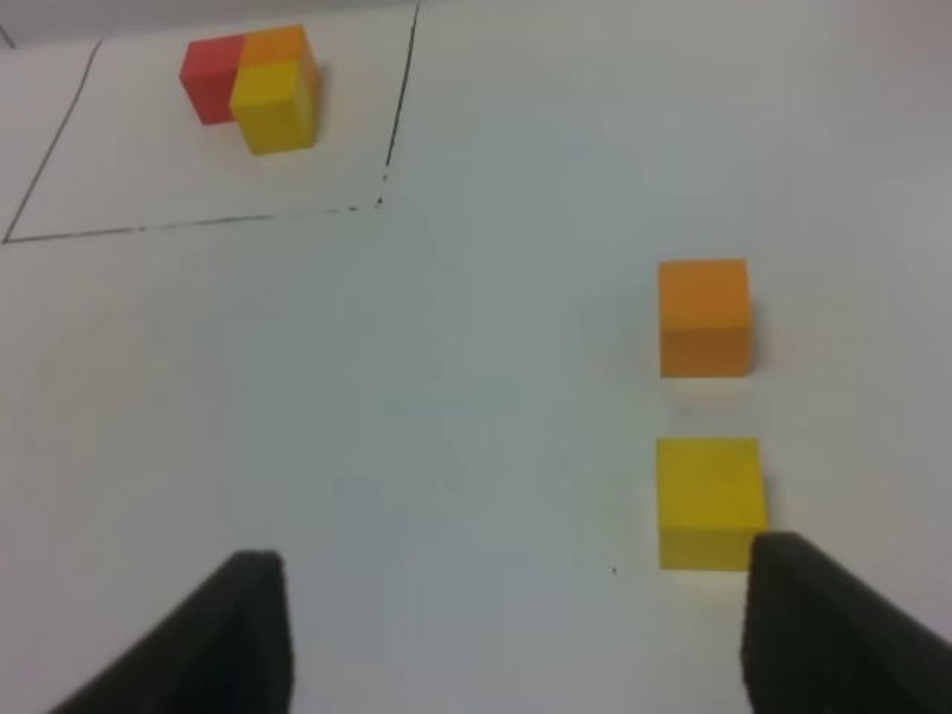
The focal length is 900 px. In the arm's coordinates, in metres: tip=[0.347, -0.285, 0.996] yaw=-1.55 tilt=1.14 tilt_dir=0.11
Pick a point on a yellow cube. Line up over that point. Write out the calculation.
Yellow cube: pixel (713, 502)
Going straight down, the gripper lands: below the image
Error right in the image ≈ 0.059 m
Error up in the image ≈ 0.134 m
Image right, in the arm's axes = (cos(yaw), sin(yaw)) = (cos(-1.55), sin(-1.55)) = (0.021, -1.000)
Image up, in the arm's axes = (-sin(yaw), cos(yaw)) = (1.000, 0.021)
Move = error right × image right + error up × image up = 0.059 × (0.021, -1.000) + 0.134 × (1.000, 0.021) = (0.135, -0.056) m
Target = tip + move = (0.347, -0.285) + (0.135, -0.056) = (0.482, -0.341) m
Length of the move = √(0.135² + (-0.056)²) = 0.146 m
Lined up before moving (within 0.02 m)? 0.146 ≥ 0.02, so no
